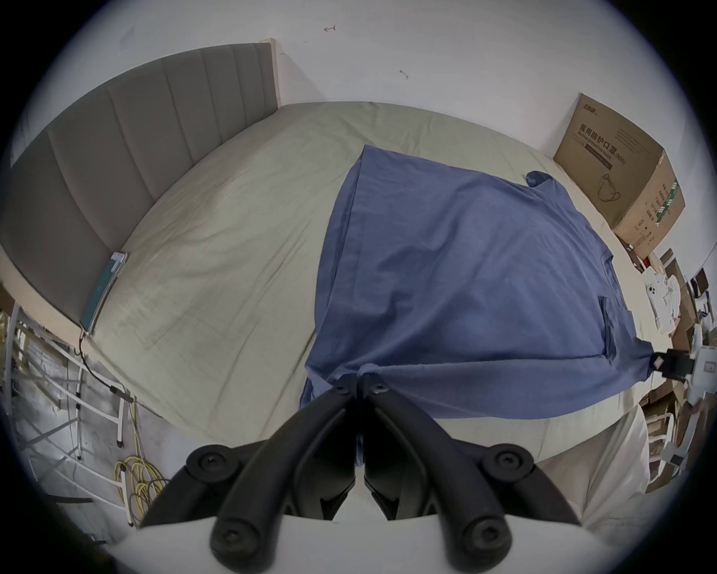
Which object has the greater depth, the spot at pixel (433, 134) or the spot at pixel (519, 325)?

The spot at pixel (433, 134) is the farther one.

Can you tell if the spot at pixel (478, 117) is closer to the camera than the spot at pixel (291, 216)?

no

Can you tell how far the spot at pixel (188, 389) is from the camera?

About 14.3 centimeters.

Please report the distance between the lens and the spot at pixel (285, 387).

Maybe 15.6 centimeters.

Distance from the spot at pixel (291, 216) to the spot at pixel (245, 391)?

It's about 21.5 centimeters.

Between the spot at pixel (433, 134) and the spot at pixel (188, 389), what's the distance?

Around 74.4 centimeters.

For this image, determine the depth of the spot at pixel (245, 391).

15.0 centimeters, roughly.

